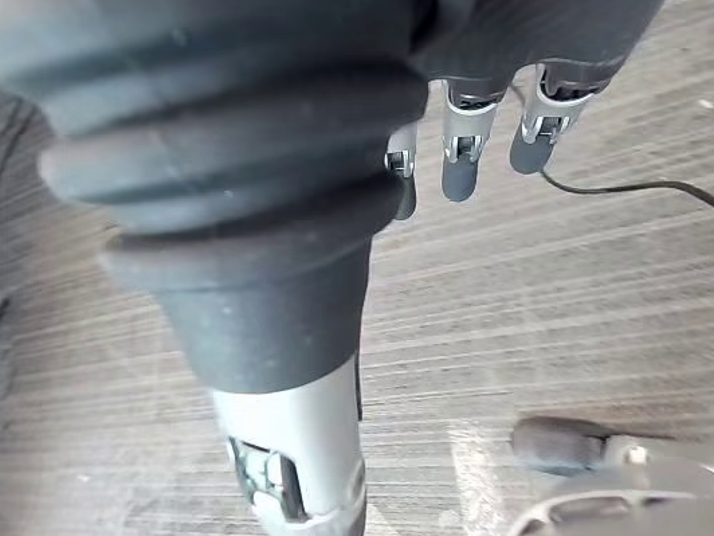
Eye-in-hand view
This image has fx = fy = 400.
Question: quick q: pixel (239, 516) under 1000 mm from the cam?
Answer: yes

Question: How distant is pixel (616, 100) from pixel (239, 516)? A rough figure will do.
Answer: about 838 mm

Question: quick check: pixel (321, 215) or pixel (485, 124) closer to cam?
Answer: pixel (321, 215)

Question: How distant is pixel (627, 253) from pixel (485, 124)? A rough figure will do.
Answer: about 484 mm

